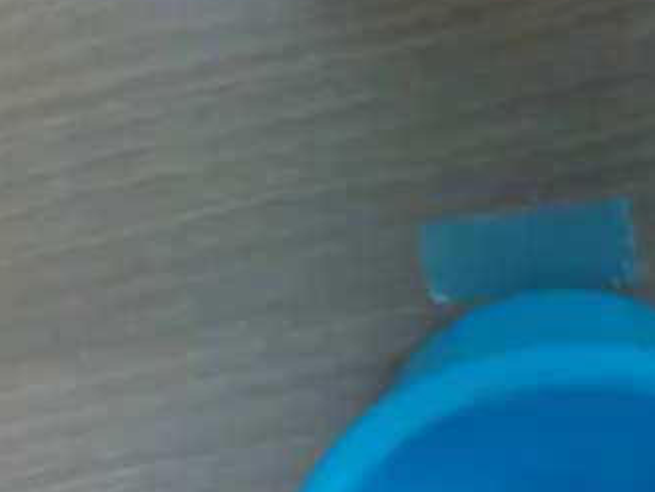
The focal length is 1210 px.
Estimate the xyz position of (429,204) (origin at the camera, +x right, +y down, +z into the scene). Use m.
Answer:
(0.021, -0.009, 0.254)

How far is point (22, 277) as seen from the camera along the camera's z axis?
0.889 feet

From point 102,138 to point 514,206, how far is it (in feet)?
0.291

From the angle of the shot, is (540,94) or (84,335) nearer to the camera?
(540,94)

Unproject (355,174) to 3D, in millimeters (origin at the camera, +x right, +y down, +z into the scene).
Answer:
(6, -15, 255)

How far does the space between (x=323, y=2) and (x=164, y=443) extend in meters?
0.103

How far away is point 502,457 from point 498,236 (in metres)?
0.046

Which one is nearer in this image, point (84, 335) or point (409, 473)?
point (409, 473)

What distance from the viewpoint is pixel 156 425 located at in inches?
10.75

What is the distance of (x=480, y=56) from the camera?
0.807 feet

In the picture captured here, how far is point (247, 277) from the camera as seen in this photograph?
26.3cm

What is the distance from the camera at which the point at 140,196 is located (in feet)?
0.864

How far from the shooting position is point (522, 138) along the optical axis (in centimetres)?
24.8

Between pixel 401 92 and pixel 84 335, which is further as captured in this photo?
pixel 84 335

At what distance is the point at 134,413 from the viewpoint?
0.273 meters

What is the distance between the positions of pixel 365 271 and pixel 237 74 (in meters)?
0.049

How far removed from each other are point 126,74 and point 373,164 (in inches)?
2.18

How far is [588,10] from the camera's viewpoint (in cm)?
24.1

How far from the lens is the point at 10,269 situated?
27.1 cm

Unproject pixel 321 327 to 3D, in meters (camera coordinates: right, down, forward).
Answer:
(-0.001, 0.018, 0.263)

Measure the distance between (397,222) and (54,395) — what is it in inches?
3.42
